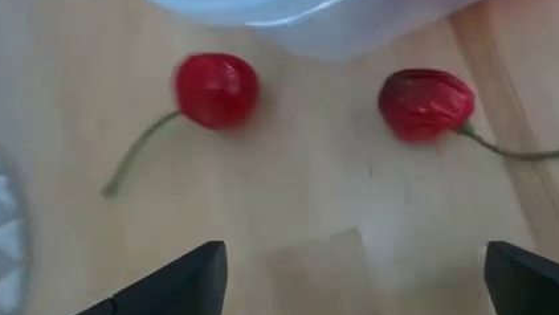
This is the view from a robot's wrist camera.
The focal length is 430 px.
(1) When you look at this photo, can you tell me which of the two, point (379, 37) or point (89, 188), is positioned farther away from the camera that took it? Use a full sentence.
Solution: From the camera's viewpoint, the farther of point (379, 37) and point (89, 188) is point (89, 188).
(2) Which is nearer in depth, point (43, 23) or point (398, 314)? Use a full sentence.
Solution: Between point (398, 314) and point (43, 23), the nearer to the camera turns out to be point (398, 314).
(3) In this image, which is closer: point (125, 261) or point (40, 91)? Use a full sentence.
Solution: Between point (125, 261) and point (40, 91), the one that comes first in depth is point (125, 261).
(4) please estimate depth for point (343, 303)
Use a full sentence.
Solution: From the lens, point (343, 303) is about 118 millimeters away.
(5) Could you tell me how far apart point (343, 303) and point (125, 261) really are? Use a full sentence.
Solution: Between point (343, 303) and point (125, 261), the distance is 73 millimeters.
